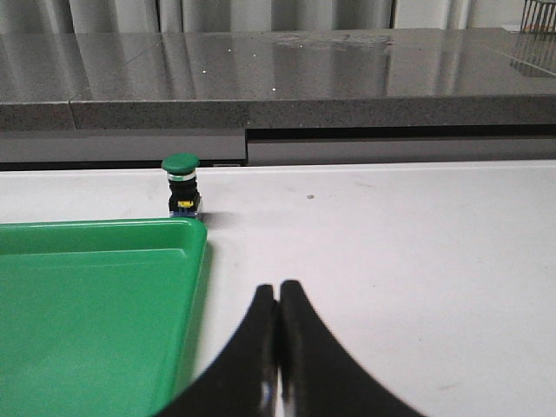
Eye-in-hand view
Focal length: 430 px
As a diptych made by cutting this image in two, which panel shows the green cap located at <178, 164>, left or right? left
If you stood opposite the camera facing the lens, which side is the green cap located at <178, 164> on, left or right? right
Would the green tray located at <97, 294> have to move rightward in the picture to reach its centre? yes
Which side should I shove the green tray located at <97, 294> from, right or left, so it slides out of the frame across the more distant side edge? left
